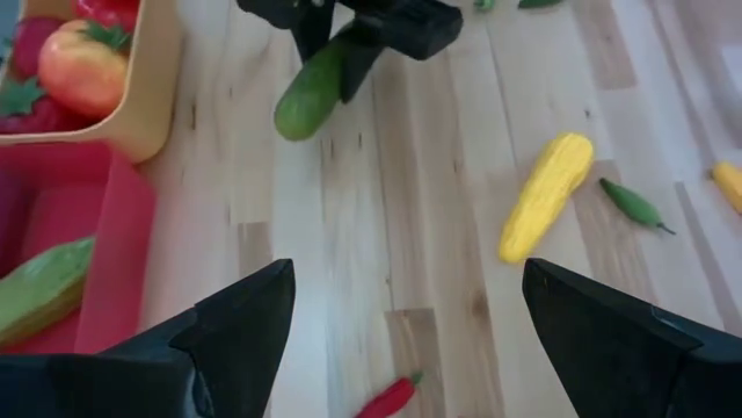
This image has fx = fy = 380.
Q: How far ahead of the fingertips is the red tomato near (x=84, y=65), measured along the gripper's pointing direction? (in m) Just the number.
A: 0.207
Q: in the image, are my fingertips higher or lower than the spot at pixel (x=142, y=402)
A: higher
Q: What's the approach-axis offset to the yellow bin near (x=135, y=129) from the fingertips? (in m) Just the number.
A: 0.213
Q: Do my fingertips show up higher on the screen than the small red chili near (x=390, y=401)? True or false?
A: true
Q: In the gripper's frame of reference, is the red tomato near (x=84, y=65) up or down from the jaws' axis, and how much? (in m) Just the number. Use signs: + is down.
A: -0.064
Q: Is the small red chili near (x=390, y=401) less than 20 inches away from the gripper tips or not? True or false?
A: true
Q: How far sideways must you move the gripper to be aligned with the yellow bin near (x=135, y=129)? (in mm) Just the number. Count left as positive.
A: 207
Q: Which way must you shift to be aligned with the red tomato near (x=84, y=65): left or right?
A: left
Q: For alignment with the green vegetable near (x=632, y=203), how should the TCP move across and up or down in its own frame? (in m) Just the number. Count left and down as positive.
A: [-0.203, 0.043]
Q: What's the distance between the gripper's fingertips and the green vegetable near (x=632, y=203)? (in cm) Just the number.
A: 28.7
